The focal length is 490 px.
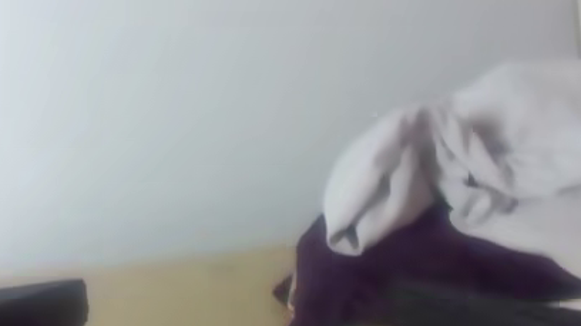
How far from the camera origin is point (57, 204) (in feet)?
2.089

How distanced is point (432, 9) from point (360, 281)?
0.487m

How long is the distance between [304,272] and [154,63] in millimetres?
400

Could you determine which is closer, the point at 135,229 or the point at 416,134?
the point at 416,134

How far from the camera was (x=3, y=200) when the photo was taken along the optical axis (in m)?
0.625

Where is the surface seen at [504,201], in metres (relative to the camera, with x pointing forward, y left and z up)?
(0.275, -0.130, -0.023)

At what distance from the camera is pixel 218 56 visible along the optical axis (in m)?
0.622

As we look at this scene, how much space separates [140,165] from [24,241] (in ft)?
0.722

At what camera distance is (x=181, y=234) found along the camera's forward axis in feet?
2.198

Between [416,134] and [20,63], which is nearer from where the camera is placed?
[416,134]

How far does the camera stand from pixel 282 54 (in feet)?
2.076

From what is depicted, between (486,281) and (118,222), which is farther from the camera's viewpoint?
(118,222)

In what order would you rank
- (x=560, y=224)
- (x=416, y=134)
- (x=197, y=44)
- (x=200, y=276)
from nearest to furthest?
1. (x=560, y=224)
2. (x=416, y=134)
3. (x=200, y=276)
4. (x=197, y=44)

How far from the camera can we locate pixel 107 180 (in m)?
0.639

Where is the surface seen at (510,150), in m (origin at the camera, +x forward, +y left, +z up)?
(0.298, -0.144, 0.009)

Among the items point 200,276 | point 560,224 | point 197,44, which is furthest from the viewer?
point 197,44

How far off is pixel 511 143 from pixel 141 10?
48.4 cm

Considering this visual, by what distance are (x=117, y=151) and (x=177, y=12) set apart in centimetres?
20.4

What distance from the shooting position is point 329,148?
66.9 centimetres

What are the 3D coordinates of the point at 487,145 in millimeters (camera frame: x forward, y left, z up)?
(299, -128, 11)

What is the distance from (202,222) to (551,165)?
49.9cm

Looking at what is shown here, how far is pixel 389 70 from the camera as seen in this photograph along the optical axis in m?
0.658

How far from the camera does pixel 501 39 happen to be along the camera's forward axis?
26.46 inches
